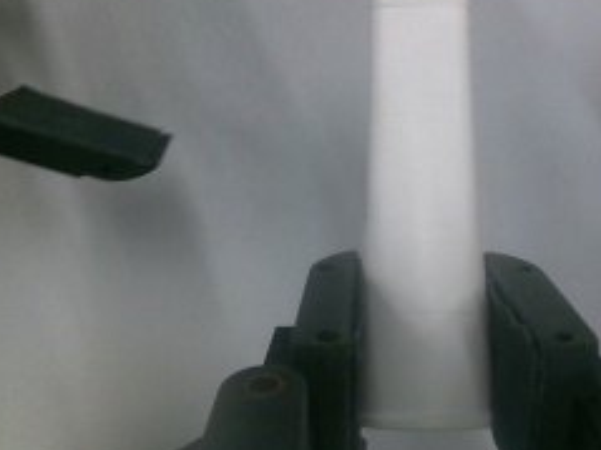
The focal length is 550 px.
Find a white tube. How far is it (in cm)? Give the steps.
Location: (426, 373)
Edge pixels: (370, 196), (474, 196)
Size in pixels = 474 - 370 = 104 px
Real size ≈ 1.6 cm
Distance from the camera = focal length × real size / size in pixels = 550 × 1.6 / 104 = 8.5 cm
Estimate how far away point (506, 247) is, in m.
0.162
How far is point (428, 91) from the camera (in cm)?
8.5
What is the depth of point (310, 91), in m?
0.184
